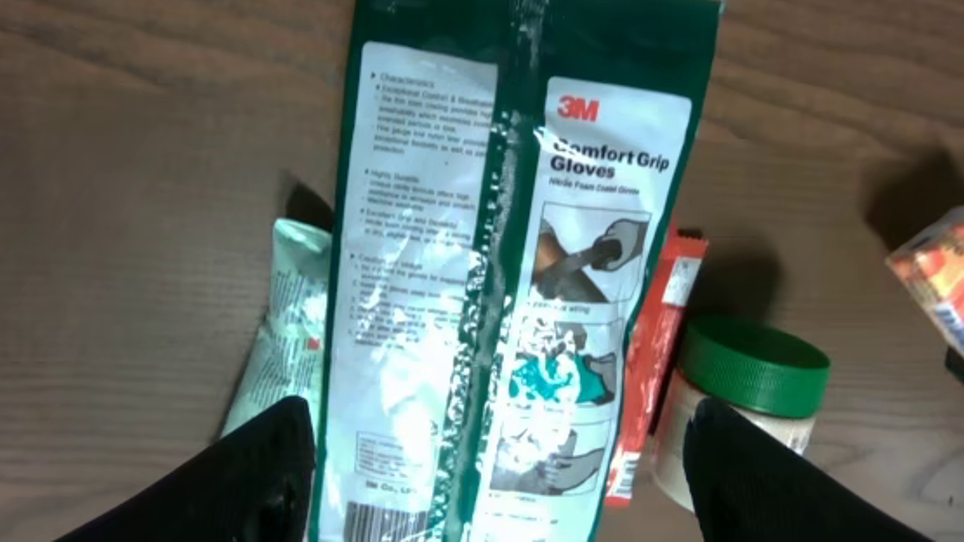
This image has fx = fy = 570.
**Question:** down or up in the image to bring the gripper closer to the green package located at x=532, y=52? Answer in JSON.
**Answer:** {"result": "up"}

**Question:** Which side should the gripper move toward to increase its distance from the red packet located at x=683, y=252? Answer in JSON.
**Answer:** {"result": "left"}

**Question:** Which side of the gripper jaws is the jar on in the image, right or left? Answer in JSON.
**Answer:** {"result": "right"}

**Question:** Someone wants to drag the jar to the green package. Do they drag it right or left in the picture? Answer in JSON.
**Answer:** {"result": "left"}

